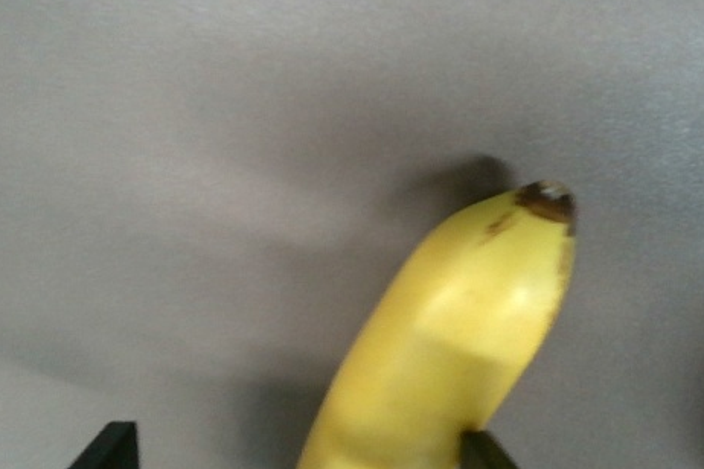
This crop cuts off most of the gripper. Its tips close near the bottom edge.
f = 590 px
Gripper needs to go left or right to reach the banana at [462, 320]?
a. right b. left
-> a. right
